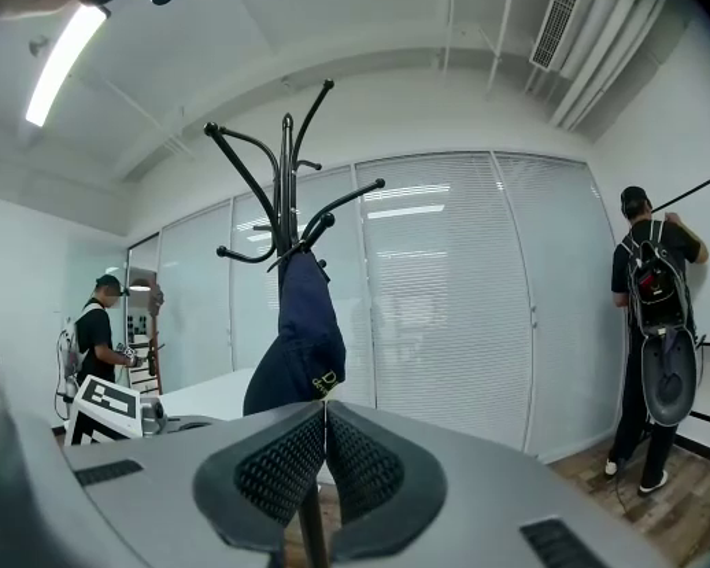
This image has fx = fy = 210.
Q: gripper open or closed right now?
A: It's closed, with the fingertips touching.
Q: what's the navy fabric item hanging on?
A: the black coat rack
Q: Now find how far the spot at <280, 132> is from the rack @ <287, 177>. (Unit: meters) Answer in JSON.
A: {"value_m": 1.89}
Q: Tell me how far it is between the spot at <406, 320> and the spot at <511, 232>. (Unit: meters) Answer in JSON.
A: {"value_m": 0.96}
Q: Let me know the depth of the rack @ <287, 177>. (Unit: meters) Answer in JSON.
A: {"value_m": 0.39}
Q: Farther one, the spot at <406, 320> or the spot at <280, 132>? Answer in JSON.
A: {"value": "spot at <280, 132>"}
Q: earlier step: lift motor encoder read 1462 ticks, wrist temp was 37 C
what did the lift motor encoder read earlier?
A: It read 1462 ticks.
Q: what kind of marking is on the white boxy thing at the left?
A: It has a black and white blocky pattern, like a fiducial marker.
